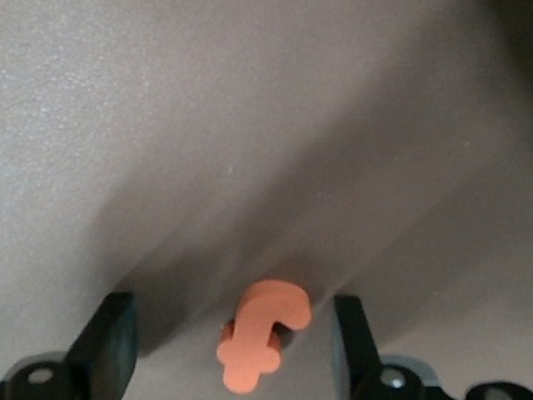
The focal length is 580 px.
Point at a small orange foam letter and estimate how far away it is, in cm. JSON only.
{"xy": [248, 350], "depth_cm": 14.8}
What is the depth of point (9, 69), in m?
0.141
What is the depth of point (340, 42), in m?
0.139
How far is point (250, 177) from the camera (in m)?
0.146
